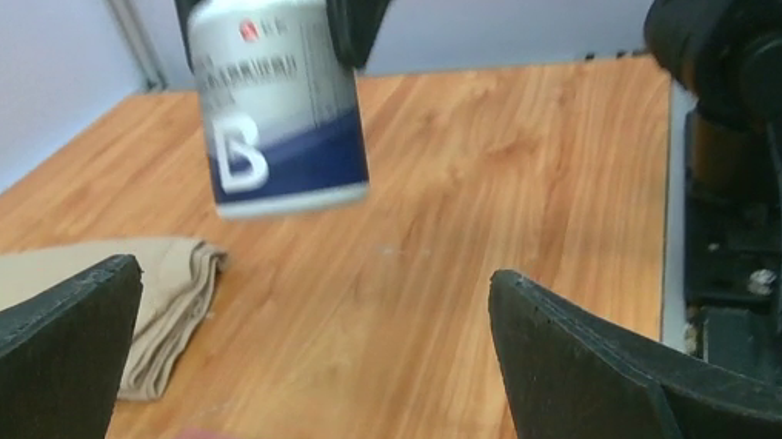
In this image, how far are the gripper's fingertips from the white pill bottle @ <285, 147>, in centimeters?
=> 3.9cm
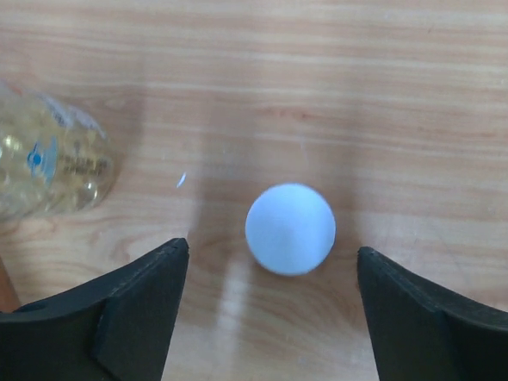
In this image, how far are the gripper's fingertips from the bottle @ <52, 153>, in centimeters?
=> 9.3cm
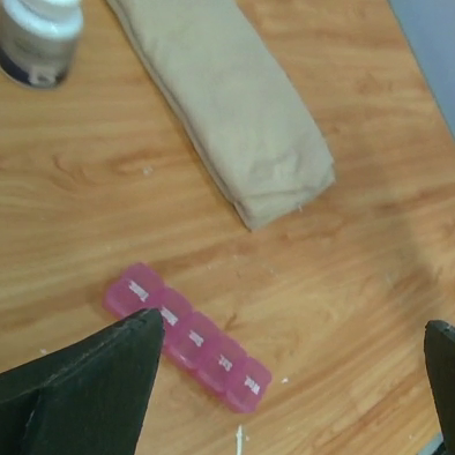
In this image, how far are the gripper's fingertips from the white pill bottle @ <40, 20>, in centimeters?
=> 28.7cm
